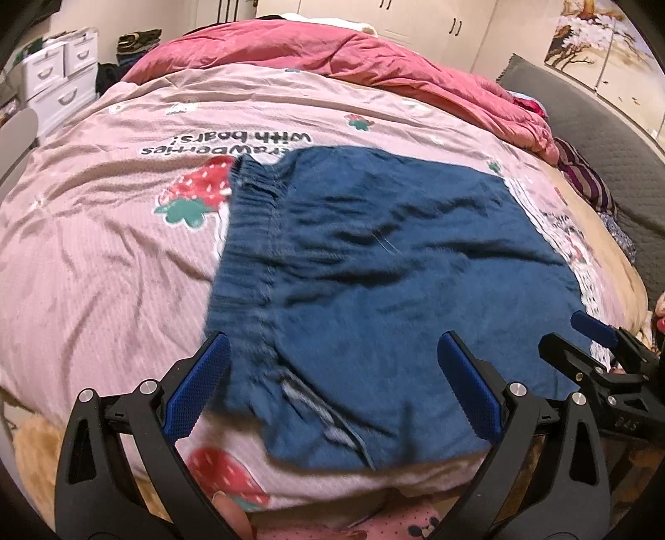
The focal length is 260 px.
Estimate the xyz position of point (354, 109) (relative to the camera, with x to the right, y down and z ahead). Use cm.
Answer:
(4.1, -28.6, 40.6)

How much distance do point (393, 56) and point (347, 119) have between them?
23.36 inches

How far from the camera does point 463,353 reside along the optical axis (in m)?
0.086

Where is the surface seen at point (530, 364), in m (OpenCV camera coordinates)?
(0.181, 0.090, 0.168)

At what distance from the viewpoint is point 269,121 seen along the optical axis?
12.10 inches

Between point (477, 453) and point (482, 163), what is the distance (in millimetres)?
500

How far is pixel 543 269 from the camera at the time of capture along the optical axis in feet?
0.811

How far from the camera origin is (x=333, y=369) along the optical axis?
0.127 m

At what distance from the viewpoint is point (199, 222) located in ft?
0.613

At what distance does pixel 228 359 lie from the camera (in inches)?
4.15

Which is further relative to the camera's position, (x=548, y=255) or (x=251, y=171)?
(x=548, y=255)

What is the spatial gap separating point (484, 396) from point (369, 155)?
27.4 cm

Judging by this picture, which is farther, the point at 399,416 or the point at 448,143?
the point at 448,143

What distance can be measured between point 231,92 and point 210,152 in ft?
0.715

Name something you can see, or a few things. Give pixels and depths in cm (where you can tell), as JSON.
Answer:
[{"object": "pink strawberry-print bedspread", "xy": [104, 233]}, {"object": "elastic waistband", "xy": [253, 216], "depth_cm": 17.6}]

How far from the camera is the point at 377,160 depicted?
0.929ft

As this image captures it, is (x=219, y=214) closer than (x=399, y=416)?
No

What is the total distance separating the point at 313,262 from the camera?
6.56 inches
